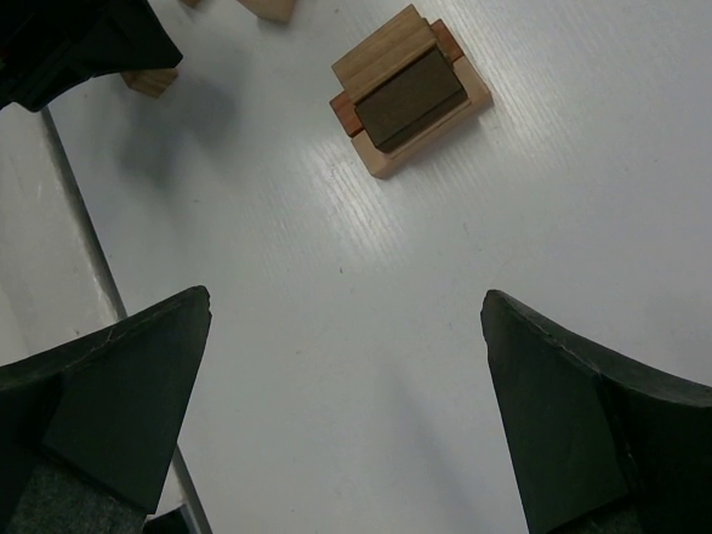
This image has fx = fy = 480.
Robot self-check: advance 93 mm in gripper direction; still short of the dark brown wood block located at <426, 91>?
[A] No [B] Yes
[B]
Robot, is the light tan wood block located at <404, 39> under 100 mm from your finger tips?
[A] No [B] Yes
[A]
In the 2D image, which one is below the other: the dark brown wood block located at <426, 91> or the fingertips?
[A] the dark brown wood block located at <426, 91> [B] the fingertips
[B]
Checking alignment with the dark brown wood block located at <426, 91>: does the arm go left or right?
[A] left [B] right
[B]
